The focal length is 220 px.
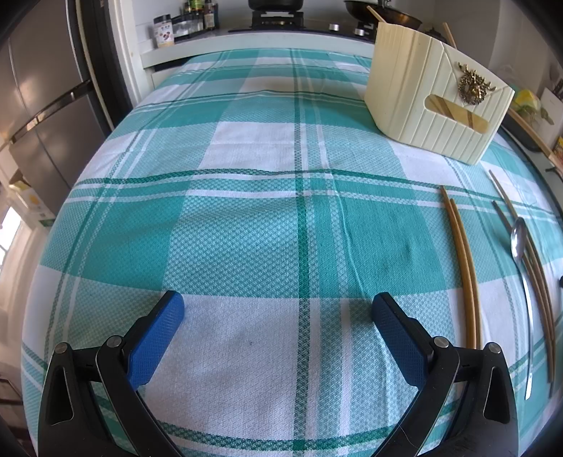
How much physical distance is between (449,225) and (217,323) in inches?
7.20

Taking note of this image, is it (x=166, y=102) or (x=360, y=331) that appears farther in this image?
(x=166, y=102)

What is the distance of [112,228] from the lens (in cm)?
13.3

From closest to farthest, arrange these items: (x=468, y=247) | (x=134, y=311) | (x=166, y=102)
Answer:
(x=134, y=311), (x=468, y=247), (x=166, y=102)

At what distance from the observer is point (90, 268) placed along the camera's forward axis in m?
0.113

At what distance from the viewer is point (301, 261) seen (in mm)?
124

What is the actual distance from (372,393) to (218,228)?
131mm

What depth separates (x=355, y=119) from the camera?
0.226 m

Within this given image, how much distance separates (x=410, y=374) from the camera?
0.203ft

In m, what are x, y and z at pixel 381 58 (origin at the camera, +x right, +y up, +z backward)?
(0.117, 0.199, -0.182)

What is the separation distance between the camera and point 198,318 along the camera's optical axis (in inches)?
4.06

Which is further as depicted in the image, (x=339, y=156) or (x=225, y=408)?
(x=339, y=156)

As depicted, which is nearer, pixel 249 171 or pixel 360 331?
pixel 360 331

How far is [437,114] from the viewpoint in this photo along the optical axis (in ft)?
0.538

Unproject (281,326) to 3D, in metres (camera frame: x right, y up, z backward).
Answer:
(0.000, -0.049, -0.104)

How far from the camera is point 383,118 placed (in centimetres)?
20.2

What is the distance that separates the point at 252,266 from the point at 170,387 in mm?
82

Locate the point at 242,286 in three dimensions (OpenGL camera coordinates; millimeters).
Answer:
(-21, -31, -114)

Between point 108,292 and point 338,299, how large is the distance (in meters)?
0.141

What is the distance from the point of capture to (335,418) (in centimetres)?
7.5

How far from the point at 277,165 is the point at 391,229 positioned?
9.8 cm

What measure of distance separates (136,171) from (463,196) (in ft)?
1.033

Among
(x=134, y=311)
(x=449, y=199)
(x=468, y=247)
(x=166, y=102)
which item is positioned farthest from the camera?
(x=166, y=102)
